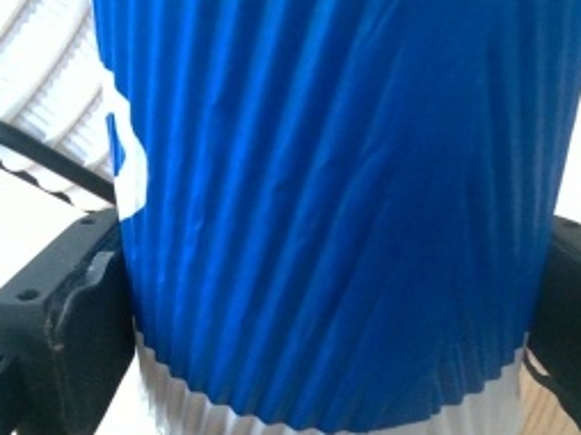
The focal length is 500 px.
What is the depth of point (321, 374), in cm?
6.7
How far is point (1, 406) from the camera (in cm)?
6.5
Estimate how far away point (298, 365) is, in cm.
6.7
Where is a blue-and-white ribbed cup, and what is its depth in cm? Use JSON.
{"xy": [344, 101], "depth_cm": 5.2}
